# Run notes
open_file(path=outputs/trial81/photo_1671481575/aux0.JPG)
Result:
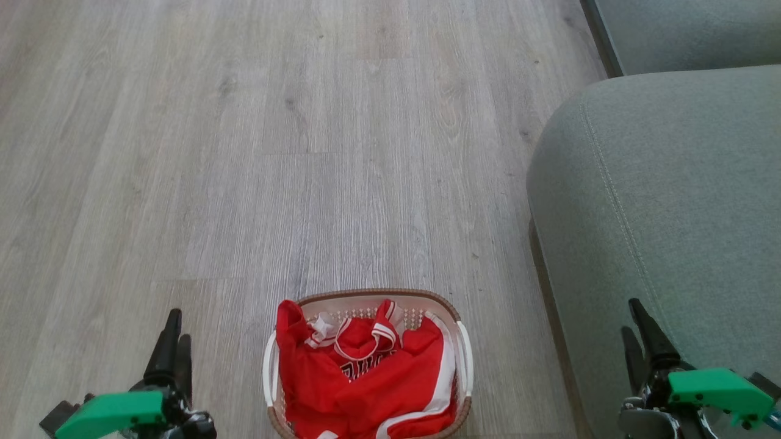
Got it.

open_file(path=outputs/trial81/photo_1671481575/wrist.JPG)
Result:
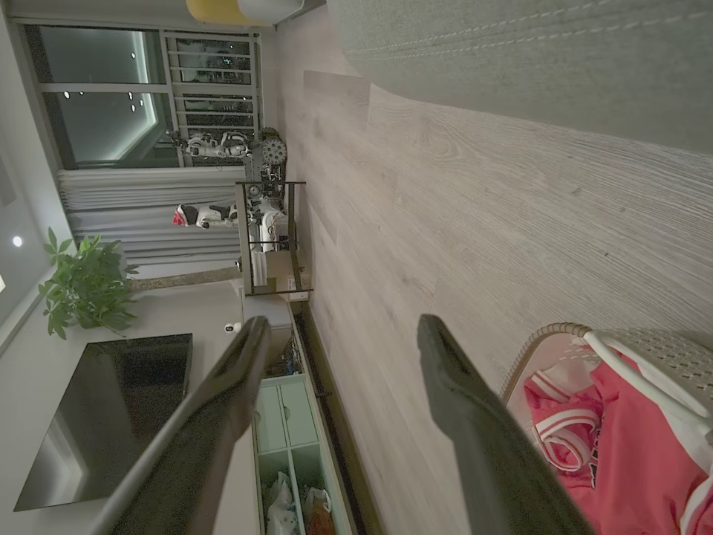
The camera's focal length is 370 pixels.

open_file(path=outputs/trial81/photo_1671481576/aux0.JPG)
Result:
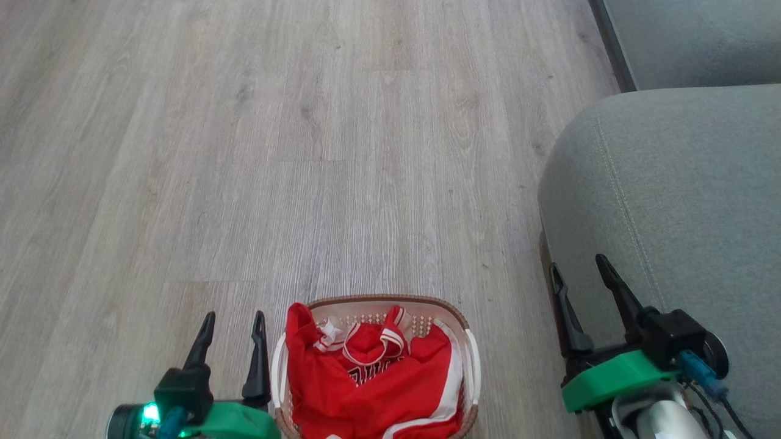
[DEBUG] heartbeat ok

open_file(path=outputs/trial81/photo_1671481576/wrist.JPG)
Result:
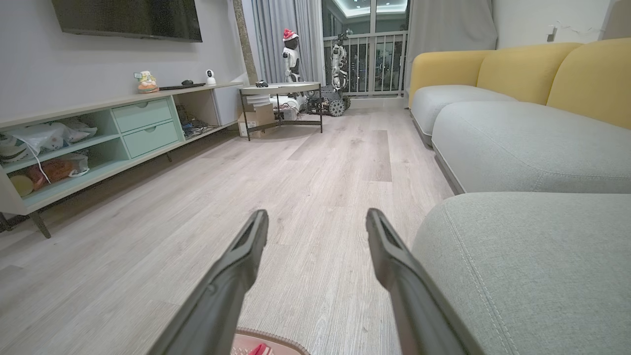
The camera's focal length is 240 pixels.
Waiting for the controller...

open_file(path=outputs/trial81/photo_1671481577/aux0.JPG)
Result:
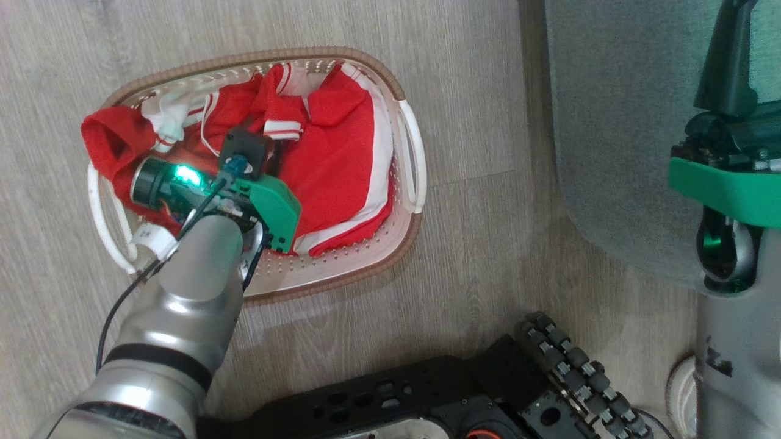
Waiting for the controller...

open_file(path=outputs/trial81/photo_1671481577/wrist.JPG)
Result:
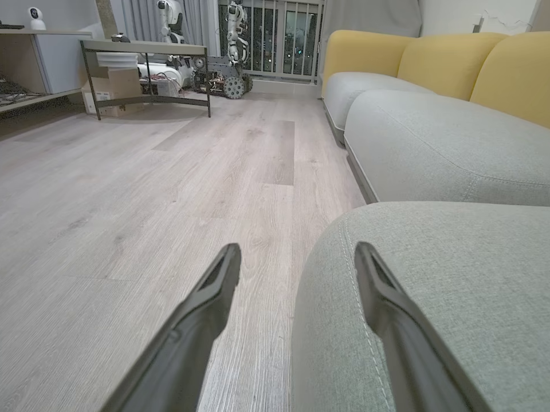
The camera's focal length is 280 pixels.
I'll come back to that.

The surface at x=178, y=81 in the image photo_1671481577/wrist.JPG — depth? approx. 9.4 ft
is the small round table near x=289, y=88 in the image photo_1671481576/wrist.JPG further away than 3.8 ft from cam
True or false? true
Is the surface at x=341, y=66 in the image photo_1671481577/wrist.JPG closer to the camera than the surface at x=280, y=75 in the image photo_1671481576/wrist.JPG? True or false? true
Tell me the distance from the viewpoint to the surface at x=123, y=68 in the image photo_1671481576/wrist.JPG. approx. 5.7 ft
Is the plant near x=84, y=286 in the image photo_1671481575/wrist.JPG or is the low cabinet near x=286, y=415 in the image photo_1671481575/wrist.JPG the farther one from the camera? the plant
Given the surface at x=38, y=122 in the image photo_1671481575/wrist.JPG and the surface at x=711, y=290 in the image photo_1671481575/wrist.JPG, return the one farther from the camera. the surface at x=38, y=122 in the image photo_1671481575/wrist.JPG
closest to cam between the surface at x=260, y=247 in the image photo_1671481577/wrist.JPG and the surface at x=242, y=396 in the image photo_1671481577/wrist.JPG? the surface at x=242, y=396 in the image photo_1671481577/wrist.JPG
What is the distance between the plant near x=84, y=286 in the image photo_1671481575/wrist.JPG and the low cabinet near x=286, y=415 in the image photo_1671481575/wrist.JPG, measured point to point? approx. 8.3 ft
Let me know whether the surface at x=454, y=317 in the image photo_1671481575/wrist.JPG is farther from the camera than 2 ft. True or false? true
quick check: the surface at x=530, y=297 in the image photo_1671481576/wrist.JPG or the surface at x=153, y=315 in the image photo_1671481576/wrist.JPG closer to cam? the surface at x=530, y=297 in the image photo_1671481576/wrist.JPG
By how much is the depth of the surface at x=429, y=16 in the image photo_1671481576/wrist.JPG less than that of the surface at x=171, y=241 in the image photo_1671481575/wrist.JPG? 2.2 ft
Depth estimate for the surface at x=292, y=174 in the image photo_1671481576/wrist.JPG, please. approx. 5.2 ft
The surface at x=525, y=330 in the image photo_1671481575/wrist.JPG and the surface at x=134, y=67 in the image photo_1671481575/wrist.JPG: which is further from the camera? the surface at x=134, y=67 in the image photo_1671481575/wrist.JPG
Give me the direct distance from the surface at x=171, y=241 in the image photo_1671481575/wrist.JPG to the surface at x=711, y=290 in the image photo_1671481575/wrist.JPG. approx. 13.4 ft
